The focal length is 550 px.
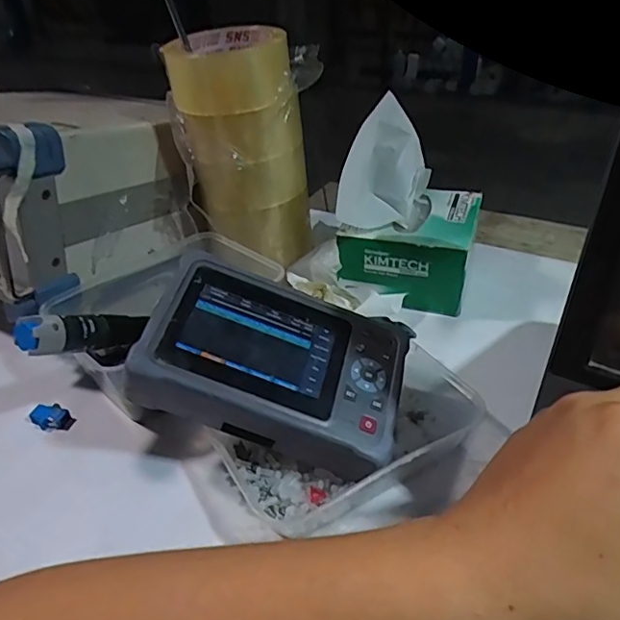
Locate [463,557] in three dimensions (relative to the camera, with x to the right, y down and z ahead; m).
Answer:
(0.056, 0.090, 0.202)

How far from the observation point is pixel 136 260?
519mm

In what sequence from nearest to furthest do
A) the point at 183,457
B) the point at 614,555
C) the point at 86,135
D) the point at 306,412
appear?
1. the point at 614,555
2. the point at 306,412
3. the point at 183,457
4. the point at 86,135

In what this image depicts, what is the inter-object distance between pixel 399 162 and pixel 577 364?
10.68 inches

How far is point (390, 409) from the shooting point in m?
0.354

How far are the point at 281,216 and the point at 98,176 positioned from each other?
16.6 cm

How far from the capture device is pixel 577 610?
0.187 metres

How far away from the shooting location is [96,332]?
0.376m

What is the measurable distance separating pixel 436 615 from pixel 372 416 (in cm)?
15.6

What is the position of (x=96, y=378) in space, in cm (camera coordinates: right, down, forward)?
(-18.3, 5.9, 47.2)

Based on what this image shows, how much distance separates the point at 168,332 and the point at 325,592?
0.190 metres

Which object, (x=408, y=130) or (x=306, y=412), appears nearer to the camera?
(x=306, y=412)

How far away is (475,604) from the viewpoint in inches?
7.72

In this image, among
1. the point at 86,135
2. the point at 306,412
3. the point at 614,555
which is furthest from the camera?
the point at 86,135

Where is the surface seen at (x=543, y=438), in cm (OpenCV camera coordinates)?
(9.1, 5.0, 21.6)

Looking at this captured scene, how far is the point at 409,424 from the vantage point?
405 mm

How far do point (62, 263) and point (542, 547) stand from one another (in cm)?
39.9

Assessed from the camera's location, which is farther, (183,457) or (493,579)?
(183,457)

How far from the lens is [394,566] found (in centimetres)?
20.8

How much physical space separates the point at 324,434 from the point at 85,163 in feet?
0.948

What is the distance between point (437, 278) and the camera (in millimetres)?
492

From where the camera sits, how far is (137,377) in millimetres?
321
